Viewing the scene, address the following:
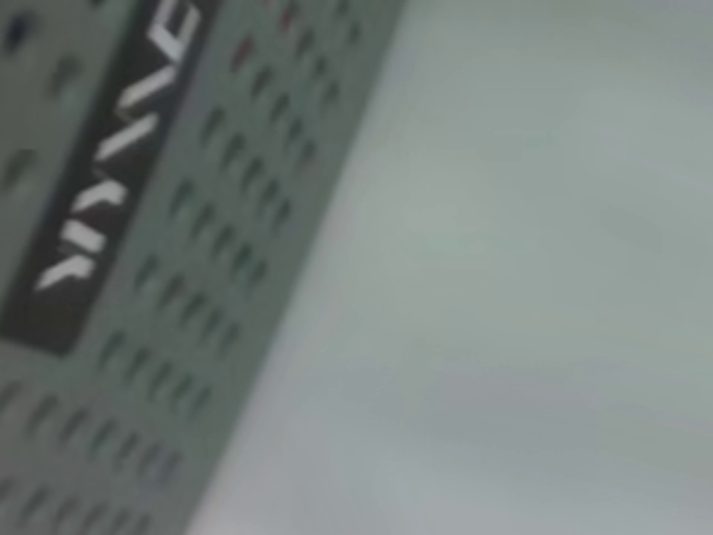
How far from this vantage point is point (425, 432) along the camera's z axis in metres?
0.251

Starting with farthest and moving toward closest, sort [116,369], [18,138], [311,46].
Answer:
1. [311,46]
2. [116,369]
3. [18,138]

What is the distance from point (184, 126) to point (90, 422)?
0.039 m

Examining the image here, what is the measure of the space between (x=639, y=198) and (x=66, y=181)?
12.8cm

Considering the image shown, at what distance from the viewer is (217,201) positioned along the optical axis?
0.199m

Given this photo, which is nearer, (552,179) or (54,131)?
(54,131)

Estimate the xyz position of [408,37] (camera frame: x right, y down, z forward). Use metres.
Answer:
(0.010, -0.042, 0.269)

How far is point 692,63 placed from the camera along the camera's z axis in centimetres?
26.0

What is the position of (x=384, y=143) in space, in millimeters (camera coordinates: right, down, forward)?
(5, -22, 265)

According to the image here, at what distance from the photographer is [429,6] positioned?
0.886 feet

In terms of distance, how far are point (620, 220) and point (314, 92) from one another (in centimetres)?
6.3

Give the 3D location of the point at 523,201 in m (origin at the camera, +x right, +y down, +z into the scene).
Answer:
(0.030, -0.012, 0.258)

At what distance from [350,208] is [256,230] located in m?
0.046

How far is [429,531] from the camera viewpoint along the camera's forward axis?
247 mm

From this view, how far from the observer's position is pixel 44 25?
14.0cm

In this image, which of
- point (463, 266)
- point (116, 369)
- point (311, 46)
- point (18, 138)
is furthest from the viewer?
point (463, 266)

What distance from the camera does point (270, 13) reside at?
19.7 cm

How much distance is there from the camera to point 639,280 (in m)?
0.252

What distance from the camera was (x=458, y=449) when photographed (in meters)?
0.249

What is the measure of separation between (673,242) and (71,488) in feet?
0.383

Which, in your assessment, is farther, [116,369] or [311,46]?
[311,46]

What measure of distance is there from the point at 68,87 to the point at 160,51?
21 mm

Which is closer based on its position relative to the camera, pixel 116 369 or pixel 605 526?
pixel 116 369
